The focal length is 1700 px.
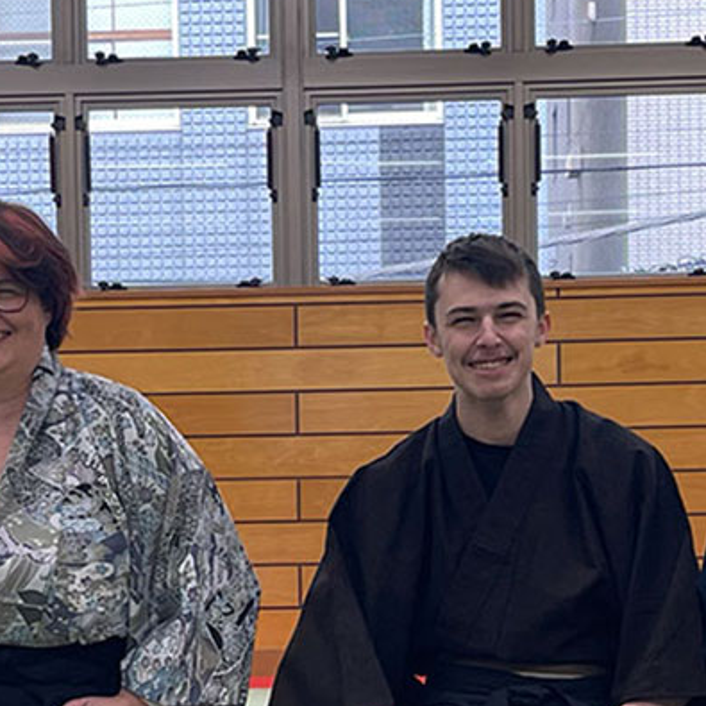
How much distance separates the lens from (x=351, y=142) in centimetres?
729

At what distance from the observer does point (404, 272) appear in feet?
23.7

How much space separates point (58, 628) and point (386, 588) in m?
0.57

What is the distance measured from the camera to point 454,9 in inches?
288

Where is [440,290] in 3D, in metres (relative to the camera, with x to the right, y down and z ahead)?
(0.15, -0.10, 2.91)

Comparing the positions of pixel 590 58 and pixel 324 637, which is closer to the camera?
pixel 324 637

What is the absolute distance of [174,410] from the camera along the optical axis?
6961 millimetres

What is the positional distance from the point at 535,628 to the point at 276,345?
13.8 feet

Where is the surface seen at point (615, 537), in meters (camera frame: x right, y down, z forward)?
(0.44, 0.31, 2.89)

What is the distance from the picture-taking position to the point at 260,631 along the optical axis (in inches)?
274

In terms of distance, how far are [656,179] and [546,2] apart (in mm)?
875

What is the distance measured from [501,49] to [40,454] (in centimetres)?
469

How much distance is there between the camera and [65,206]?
285 inches

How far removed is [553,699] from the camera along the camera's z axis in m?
2.86

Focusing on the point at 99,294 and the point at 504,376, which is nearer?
the point at 504,376

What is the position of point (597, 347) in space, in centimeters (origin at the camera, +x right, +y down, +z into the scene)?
(99, -2, 697)

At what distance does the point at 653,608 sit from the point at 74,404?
1.07m

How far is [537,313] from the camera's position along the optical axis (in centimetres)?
292

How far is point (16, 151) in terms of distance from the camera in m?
7.28

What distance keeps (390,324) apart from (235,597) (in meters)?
4.02

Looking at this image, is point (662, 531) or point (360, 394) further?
point (360, 394)
